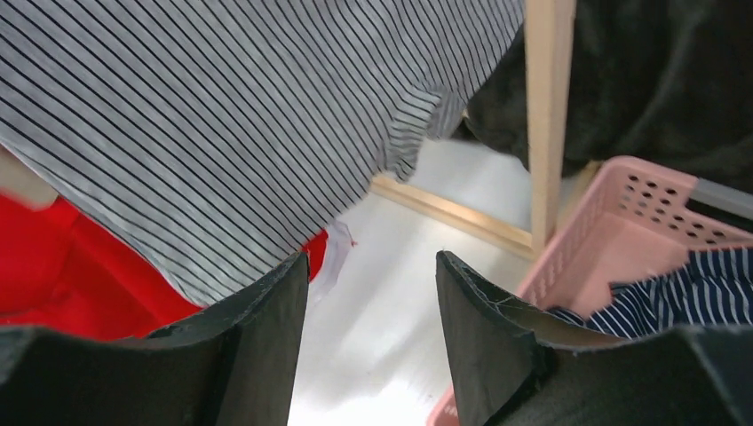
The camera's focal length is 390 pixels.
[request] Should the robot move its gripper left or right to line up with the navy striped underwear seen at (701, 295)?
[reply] Right
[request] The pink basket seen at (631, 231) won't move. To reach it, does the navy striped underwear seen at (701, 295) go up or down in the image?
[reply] Up
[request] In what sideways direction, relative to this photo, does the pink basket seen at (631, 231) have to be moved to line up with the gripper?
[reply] Left
